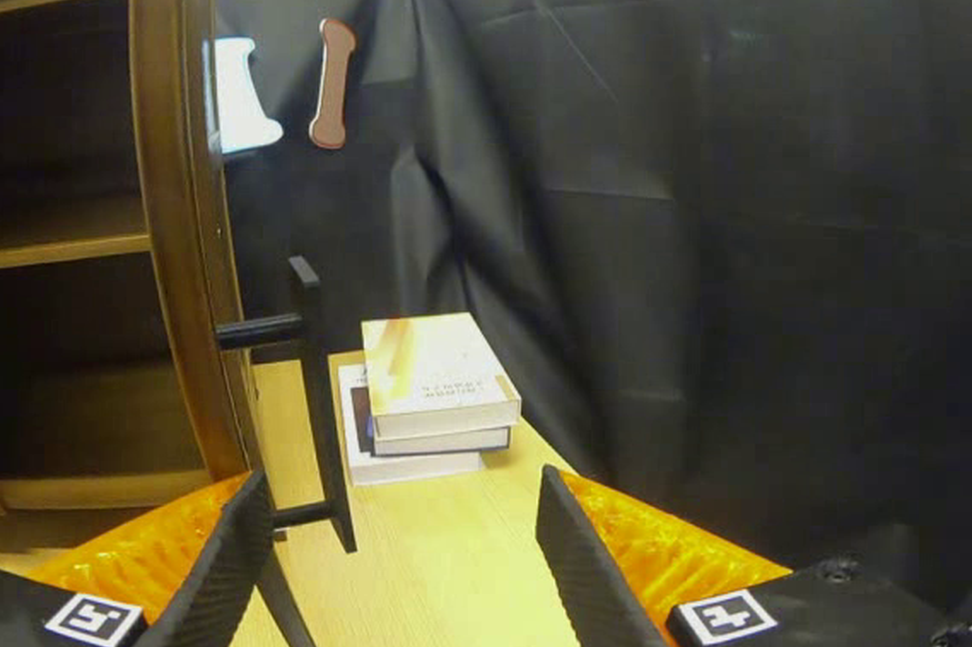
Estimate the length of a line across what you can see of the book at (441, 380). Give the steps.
Actual span ≈ 16.7 cm
Endpoints: (370, 388), (506, 374)
Span in pixels = √((506 − 370)² + (388 − 374)²) = 137 px
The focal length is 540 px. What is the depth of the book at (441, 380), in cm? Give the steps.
Depth = focal length × actual span ÷ span in pixels = 540 × 16.7 ÷ 137 = 65.8 cm
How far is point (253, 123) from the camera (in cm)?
91.1
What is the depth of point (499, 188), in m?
1.238
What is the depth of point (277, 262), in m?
1.156
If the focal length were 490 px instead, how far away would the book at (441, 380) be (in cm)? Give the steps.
Depth = focal length × actual span ÷ span in pixels = 490 × 16.7 ÷ 137 = 59.7 cm
